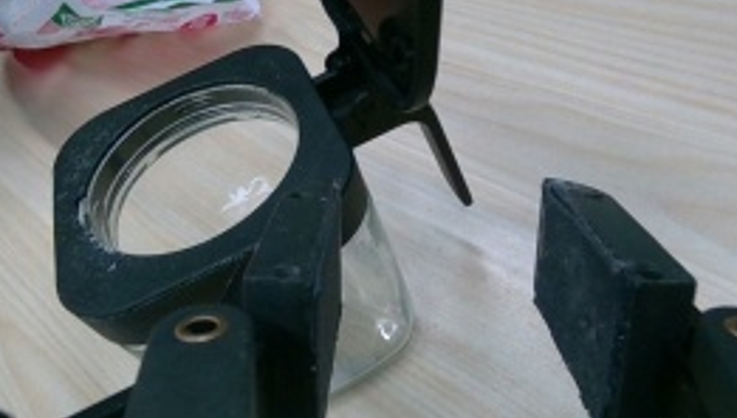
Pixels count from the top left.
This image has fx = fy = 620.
3D distance between the surface at x=487, y=323 and the surface at x=210, y=289 (centimeters): 9.7
3D distance between the surface at x=653, y=292 and the surface at x=710, y=173 (centimeters): 16.4
3D distance between the surface at x=653, y=86 and the surface at x=275, y=275 (centimeters): 21.5
the surface at x=698, y=388 depth value (centimeters): 6.9
